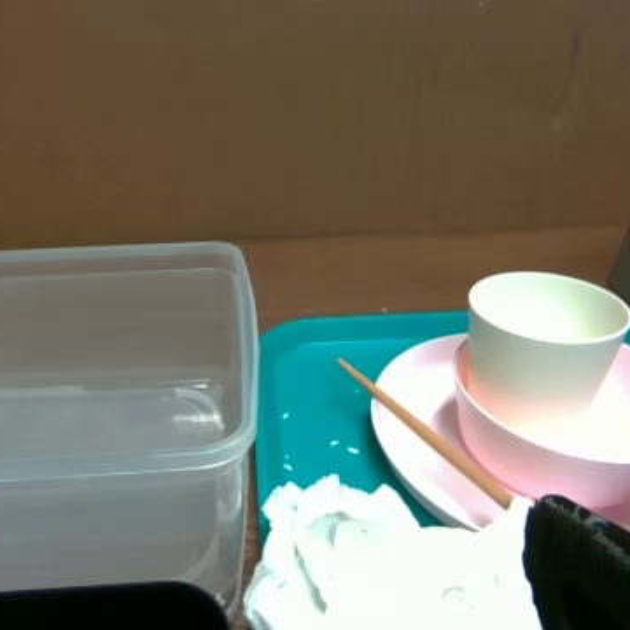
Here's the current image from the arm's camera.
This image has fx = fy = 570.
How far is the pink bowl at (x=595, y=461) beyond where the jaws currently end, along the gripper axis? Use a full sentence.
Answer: Depth-wise, along the approach, the pink bowl at (x=595, y=461) lies in front of the fingers by 0.128m.
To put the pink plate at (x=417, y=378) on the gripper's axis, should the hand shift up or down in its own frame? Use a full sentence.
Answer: To aim directly at the pink plate at (x=417, y=378), the end effector must shift, in its own frame, down.
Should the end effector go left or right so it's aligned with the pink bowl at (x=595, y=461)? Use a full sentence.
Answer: Compared with the jaws, the pink bowl at (x=595, y=461) is off to the right.
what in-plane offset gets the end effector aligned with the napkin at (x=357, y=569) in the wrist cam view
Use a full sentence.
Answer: Before approaching the napkin at (x=357, y=569), the arm must first move 0.043m to the right and 0.127m down.
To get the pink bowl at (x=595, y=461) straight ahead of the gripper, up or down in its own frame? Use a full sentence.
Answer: In the end effector's frame, pointing straight at the pink bowl at (x=595, y=461) requires the gripper to move down.
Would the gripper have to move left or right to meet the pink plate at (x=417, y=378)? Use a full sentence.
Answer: Aligning the TCP with the pink plate at (x=417, y=378) requires a shift to the right.
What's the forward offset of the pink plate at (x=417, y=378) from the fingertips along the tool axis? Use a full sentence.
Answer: The fingertips would draw even with the pink plate at (x=417, y=378) after a forward move of 0.247m.
